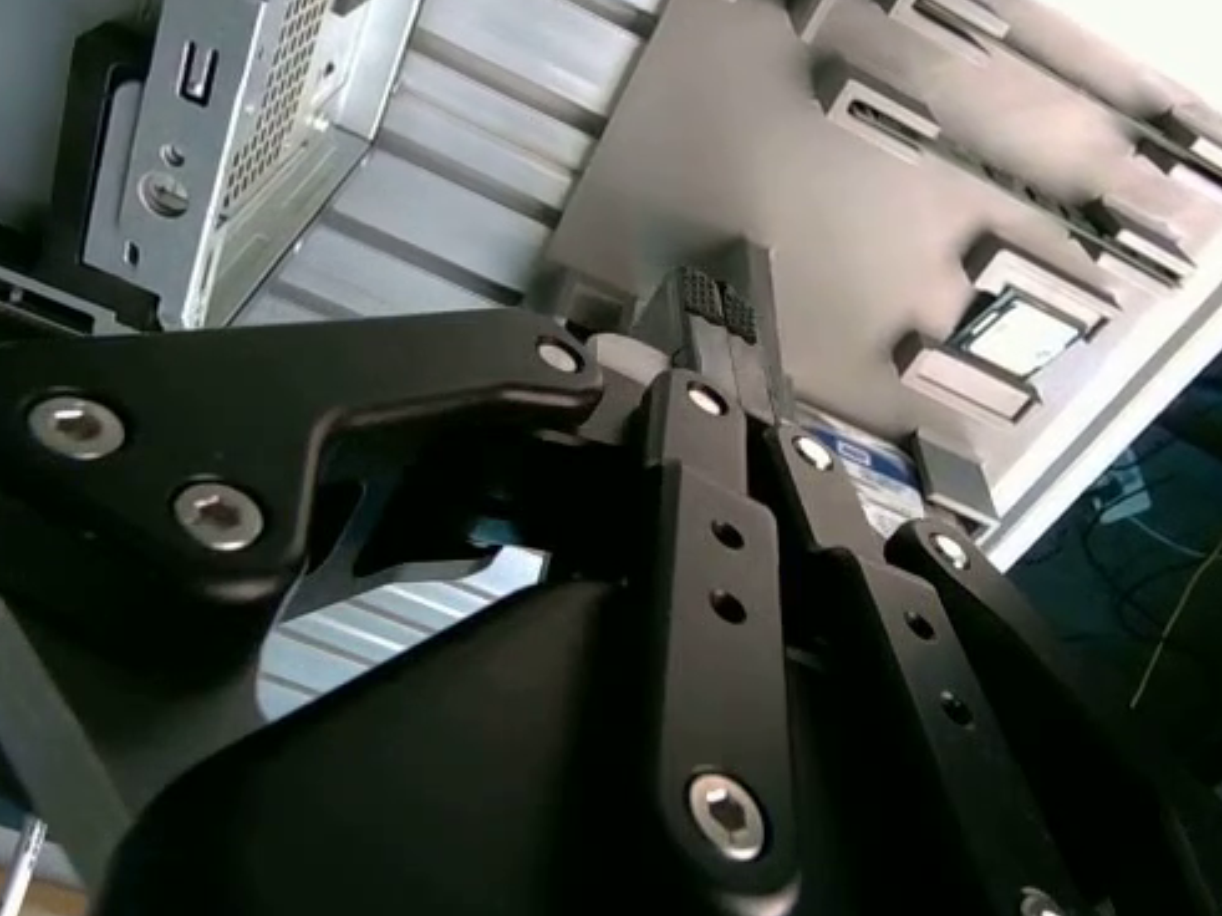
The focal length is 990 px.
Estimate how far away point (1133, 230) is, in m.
0.339
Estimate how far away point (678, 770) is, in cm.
6.6
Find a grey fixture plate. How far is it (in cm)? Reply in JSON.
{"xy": [722, 150], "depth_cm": 35.1}
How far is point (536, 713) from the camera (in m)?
0.075
